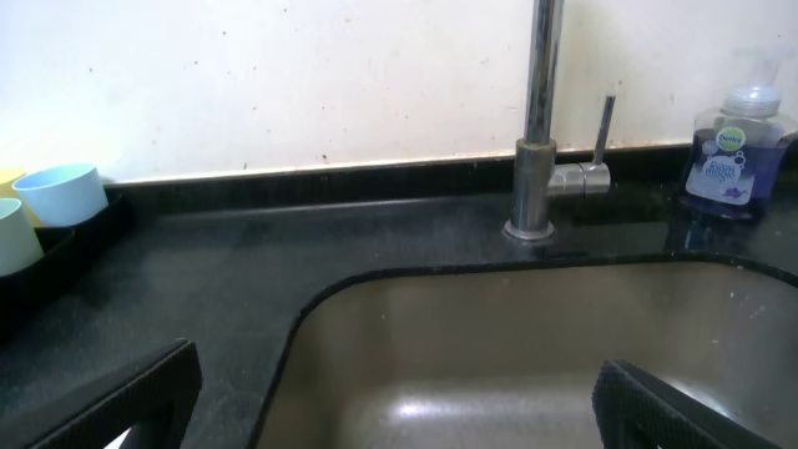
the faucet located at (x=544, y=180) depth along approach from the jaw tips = 0.294 m
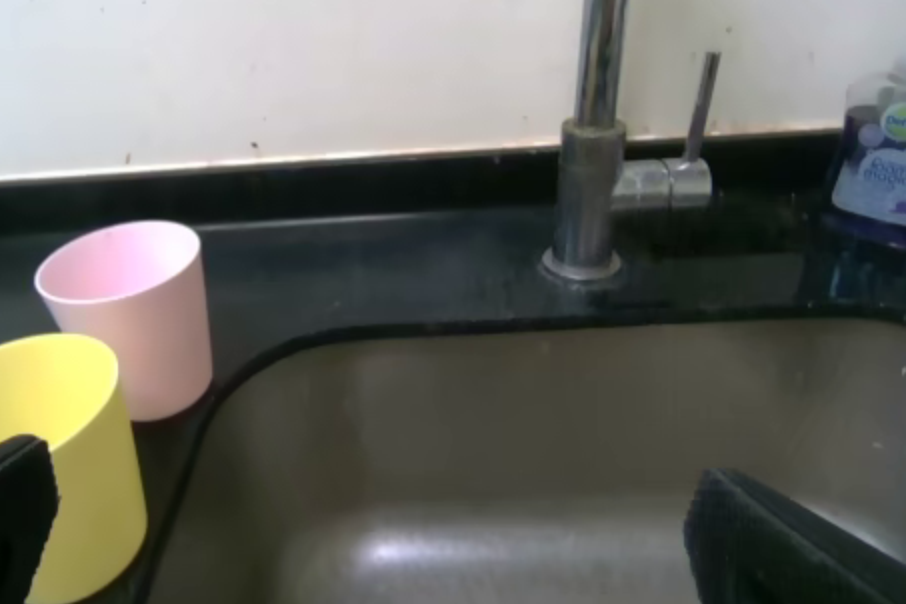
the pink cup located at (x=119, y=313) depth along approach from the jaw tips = 0.174 m
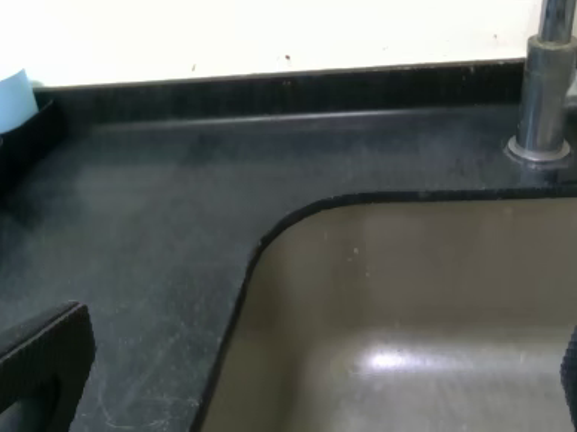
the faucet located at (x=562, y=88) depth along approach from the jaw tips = 0.288 m
